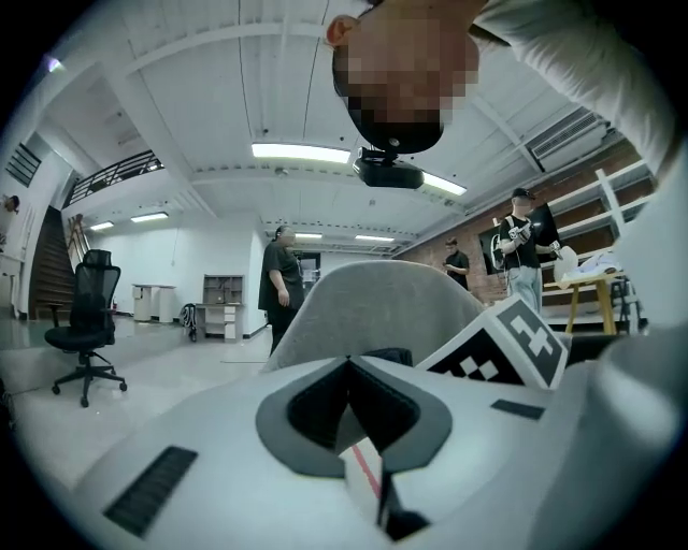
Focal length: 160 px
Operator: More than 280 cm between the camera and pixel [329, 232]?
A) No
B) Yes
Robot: B)
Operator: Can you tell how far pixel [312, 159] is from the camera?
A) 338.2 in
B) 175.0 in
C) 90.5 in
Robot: C)
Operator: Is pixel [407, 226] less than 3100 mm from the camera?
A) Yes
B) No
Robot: B)
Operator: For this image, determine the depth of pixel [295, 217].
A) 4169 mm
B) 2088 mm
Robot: A)
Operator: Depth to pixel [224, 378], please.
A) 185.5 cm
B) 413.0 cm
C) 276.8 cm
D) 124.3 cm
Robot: D)
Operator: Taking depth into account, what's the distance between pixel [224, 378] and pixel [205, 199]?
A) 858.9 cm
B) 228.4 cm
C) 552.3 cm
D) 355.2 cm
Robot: D)
